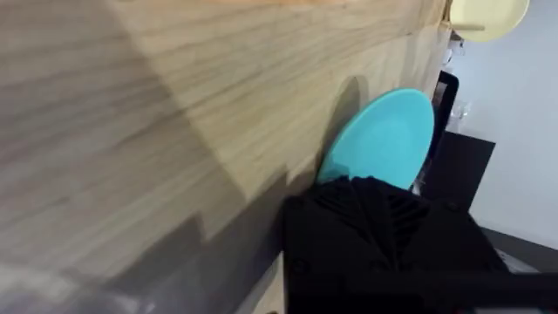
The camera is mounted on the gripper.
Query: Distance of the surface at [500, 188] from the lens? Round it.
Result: Roughly 228 centimeters.
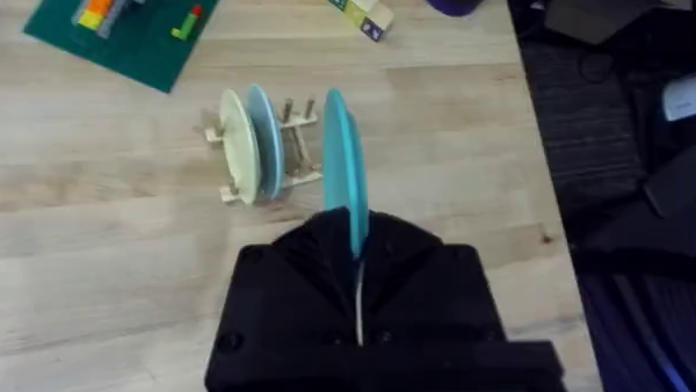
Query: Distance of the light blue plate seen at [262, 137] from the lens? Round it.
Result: Roughly 40 centimeters.
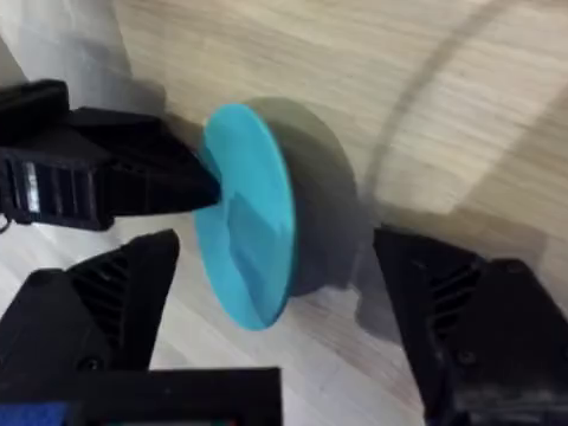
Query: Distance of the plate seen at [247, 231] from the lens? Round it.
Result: Roughly 22 centimeters.
